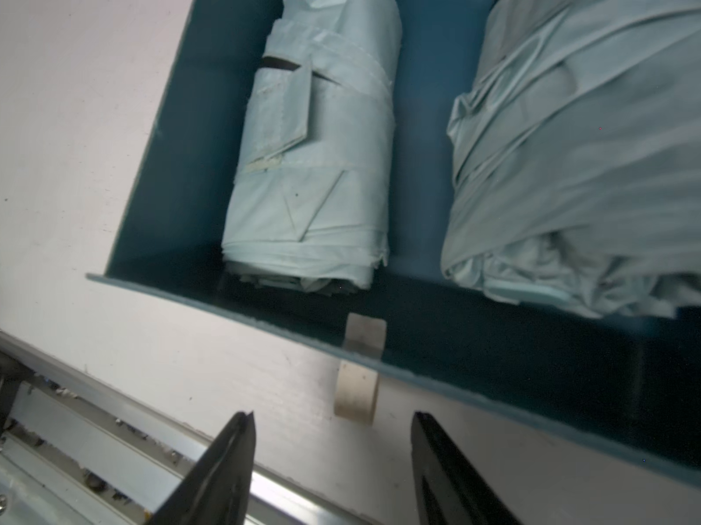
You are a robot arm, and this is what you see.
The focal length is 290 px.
<question>Report the depth value at the surface at 514,255. [cm] Answer in JSON.</question>
<answer>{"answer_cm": 8.6}</answer>
<question>So how far away from us is the surface at 112,60 in this picture in cm? Answer in JSON.</question>
<answer>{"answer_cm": 21.1}</answer>
<question>How far are the open bottom drawer at 495,364 and the surface at 112,60 from each other in cm? Answer in JSON.</question>
<answer>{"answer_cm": 31.4}</answer>
